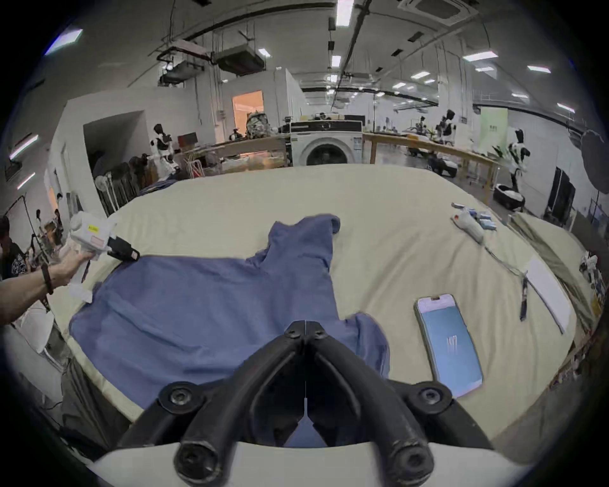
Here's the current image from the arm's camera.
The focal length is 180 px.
[request] What's the distance to the spot at (403, 139) from the camera position? Roughly is fine.
[reply] Looking through the camera, the spot at (403, 139) is about 1.2 m away.
[request] camera to the spot at (449, 175) distance pls
Roughly is fine.
[reply] The estimated depth of the spot at (449, 175) from the camera is 3.0 m.
[request] What's the z-distance of the spot at (239, 101) from the camera? Roughly is fine.
[reply] In camera coordinates, the spot at (239, 101) has a depth of 4.7 m.
